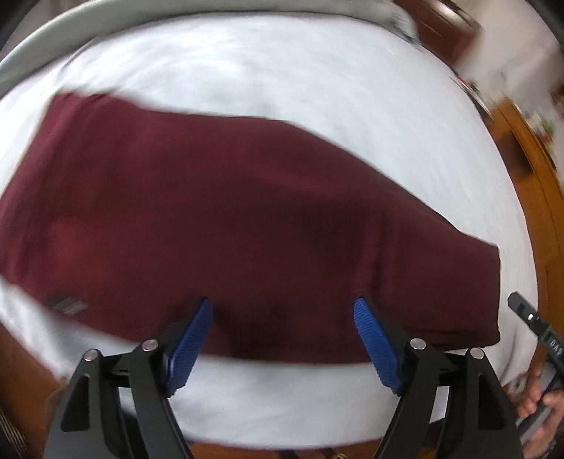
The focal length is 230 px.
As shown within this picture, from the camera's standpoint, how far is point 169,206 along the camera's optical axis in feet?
0.47

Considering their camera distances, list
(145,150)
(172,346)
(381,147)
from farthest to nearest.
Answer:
(381,147)
(145,150)
(172,346)

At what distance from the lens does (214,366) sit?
135 millimetres

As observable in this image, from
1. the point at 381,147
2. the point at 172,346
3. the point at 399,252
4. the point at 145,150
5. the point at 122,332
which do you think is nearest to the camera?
the point at 172,346

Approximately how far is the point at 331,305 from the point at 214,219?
10.7 centimetres

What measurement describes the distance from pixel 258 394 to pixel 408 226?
203 millimetres

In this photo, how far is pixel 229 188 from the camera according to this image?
0.525 feet

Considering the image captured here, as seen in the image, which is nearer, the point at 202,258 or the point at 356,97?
the point at 202,258

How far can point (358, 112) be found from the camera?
0.29 metres

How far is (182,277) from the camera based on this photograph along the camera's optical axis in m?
0.14

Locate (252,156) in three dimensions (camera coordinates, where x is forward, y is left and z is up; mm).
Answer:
(176, 24, 60)

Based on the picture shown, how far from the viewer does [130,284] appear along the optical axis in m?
0.12

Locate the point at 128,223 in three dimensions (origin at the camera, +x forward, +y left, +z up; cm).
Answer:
(13.4, 10.9, 0.5)

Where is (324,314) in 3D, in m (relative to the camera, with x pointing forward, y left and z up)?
(0.160, -0.032, -0.064)

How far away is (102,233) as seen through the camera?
12.6 centimetres

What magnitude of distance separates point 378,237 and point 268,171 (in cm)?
11.1

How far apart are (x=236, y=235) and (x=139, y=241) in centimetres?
7.1

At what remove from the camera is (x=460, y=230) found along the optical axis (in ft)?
0.89

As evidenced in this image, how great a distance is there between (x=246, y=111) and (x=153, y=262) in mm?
185

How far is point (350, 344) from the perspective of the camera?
161 millimetres

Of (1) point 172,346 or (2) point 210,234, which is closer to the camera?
(1) point 172,346

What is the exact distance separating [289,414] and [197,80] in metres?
0.36

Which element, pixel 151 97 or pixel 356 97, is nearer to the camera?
pixel 151 97
